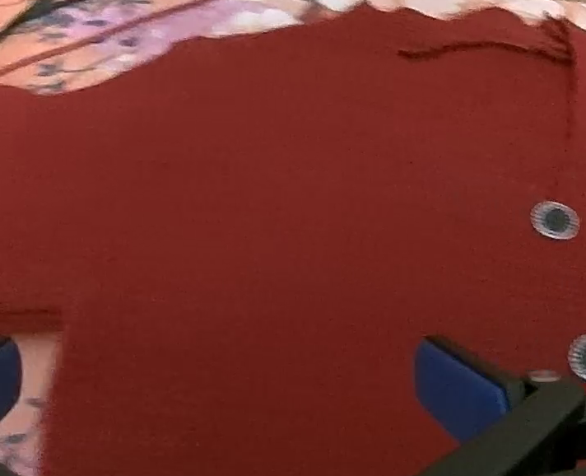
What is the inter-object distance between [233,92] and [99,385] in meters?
0.17

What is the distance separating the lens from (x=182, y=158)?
0.28m

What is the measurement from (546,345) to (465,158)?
0.11 m

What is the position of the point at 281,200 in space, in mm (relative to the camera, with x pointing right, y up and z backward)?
(-5, 17, -271)

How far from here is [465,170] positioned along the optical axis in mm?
293

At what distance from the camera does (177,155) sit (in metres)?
0.28

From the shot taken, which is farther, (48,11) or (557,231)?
(48,11)

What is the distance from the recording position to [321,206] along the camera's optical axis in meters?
0.27

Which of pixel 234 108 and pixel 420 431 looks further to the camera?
pixel 234 108

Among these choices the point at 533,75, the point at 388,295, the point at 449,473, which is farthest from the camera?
the point at 533,75

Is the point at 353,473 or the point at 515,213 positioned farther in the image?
the point at 515,213

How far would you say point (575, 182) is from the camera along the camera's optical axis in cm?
29.5

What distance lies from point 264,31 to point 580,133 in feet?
0.64

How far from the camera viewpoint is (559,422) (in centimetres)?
8.3

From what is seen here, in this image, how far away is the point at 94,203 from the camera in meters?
0.26

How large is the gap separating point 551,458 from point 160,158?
0.771 ft

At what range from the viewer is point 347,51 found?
13.46 inches

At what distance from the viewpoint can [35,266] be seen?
234 millimetres

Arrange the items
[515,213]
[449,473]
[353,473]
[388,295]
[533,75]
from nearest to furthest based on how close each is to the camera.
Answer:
[449,473] < [353,473] < [388,295] < [515,213] < [533,75]

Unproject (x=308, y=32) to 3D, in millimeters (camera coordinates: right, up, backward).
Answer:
(11, 122, -352)

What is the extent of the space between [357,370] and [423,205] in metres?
0.09

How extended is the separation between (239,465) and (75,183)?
5.82 inches

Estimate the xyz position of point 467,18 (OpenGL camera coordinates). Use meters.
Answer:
(0.116, 0.139, -0.369)
